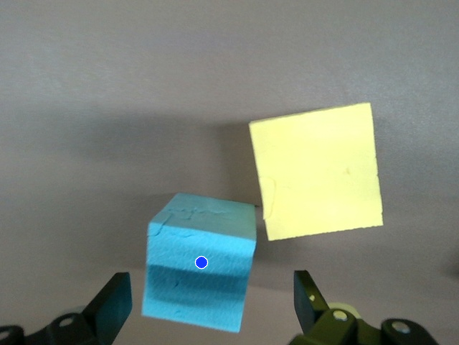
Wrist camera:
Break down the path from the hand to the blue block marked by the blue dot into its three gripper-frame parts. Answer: 6 mm to the left, 12 mm up, 10 mm back
